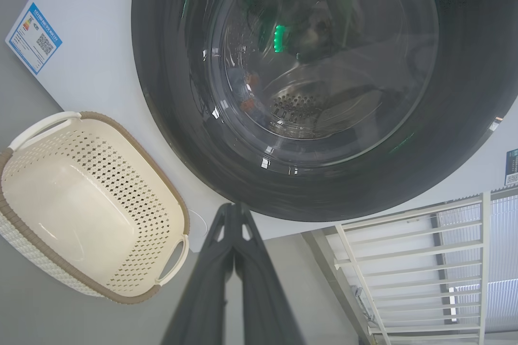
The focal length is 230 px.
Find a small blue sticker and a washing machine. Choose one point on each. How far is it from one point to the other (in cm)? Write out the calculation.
Small blue sticker: at (34, 41), depth ≈ 37.6 cm
Washing machine: at (333, 111), depth ≈ 36.6 cm
Offset across the image ≈ 51.5 cm
Depth offset = 37.6 - 36.6 = 1.0 cm
Distance = sqrt(offset across the image^2 + depth offset^2) = sqrt(51.5^2 + 1.0^2) = 51.5 cm
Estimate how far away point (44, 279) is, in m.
0.35
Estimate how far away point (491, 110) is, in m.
0.26
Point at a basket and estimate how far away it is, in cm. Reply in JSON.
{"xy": [85, 207], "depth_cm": 45.5}
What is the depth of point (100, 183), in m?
0.48
